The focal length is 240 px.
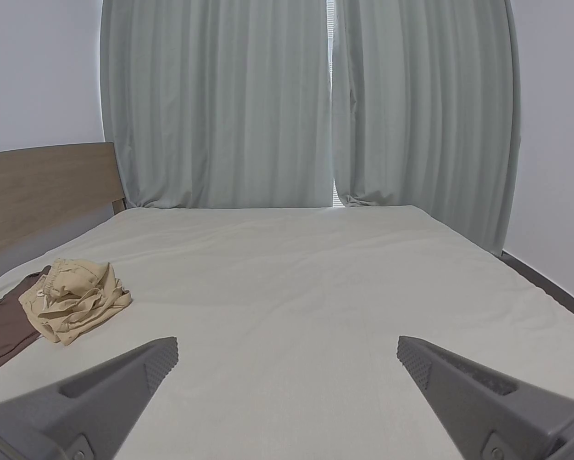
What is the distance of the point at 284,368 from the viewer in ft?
1.277

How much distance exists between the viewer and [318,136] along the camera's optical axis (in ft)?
4.310

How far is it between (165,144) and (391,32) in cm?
152.5

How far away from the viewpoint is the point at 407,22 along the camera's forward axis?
3.351ft

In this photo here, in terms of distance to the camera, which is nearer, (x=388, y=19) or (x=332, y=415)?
(x=332, y=415)

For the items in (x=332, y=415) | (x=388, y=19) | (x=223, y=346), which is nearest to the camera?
(x=332, y=415)

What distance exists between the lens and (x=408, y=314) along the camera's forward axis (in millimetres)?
500

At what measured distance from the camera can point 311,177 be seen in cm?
141.4

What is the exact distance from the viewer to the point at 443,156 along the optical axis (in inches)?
51.52

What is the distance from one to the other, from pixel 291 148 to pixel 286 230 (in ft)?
1.862

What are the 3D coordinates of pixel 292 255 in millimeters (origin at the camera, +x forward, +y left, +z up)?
(824, -17, -89)

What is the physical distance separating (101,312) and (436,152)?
175.9cm

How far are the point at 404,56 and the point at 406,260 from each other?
47.07 inches

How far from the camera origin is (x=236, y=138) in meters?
1.351

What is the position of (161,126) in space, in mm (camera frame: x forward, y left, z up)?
(1298, 787, 639)

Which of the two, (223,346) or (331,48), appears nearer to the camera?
(223,346)

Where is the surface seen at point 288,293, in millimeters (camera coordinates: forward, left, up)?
(610, -3, -165)

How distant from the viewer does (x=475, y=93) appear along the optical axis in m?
1.101

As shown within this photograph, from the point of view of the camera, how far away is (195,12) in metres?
1.030

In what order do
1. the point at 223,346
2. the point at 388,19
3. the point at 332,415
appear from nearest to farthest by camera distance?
1. the point at 332,415
2. the point at 223,346
3. the point at 388,19

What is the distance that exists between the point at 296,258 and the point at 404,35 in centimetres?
142.2

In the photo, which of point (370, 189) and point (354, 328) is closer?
point (354, 328)

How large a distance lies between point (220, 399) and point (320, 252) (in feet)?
1.920
